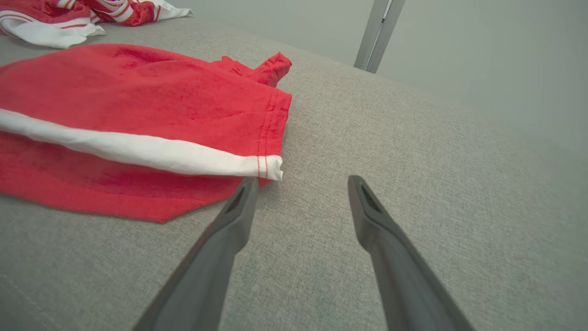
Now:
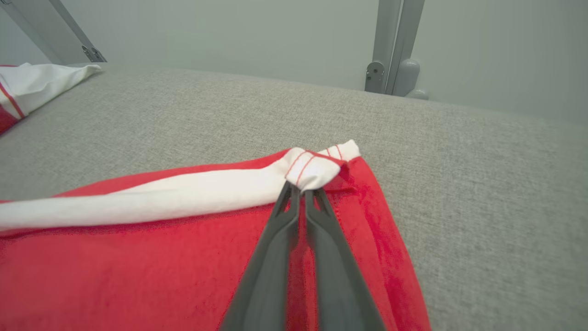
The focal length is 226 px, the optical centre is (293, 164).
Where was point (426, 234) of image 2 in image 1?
[372, 90]
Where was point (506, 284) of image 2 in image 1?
[393, 102]
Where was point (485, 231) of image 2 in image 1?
[390, 94]
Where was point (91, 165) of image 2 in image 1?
[229, 48]
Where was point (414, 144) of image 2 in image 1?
[371, 76]
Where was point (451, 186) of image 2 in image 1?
[382, 86]
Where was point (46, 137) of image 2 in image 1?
[186, 32]
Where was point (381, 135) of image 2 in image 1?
[359, 72]
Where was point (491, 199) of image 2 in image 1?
[395, 91]
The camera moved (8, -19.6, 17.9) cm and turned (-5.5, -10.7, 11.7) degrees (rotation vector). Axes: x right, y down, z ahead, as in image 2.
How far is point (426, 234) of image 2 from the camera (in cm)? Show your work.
In image 1: (372, 90)
Lens distortion: small
Corrected for the turn = (372, 90) rotated by (5.5, 10.7, -11.7) degrees = (406, 36)
Disparity in y = 36 - 234 = -198 px
Pixels from centre = 36 - 164 = -128 px
Depth = (focal length × move down - pixels from centre × move ahead) / disparity = (226 × (-19.6) - (-128) × 17.9) / (-198) = (-4429.6 - (-2291.2)) / (-198) = -2138.4 / (-198) = 10.8 cm
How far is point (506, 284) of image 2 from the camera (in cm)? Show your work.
In image 1: (393, 102)
Lens distortion: too large to triangulate
Depth by eye ≈ 9.1 cm
